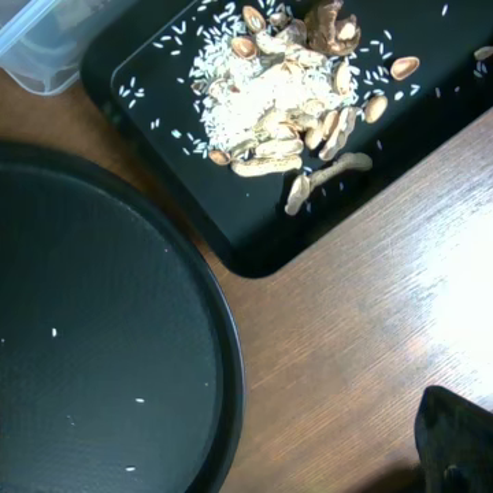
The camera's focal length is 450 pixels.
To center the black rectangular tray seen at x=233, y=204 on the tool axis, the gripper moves 19mm to the right and 36mm down.
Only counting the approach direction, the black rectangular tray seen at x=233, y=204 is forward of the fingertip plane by 233mm.
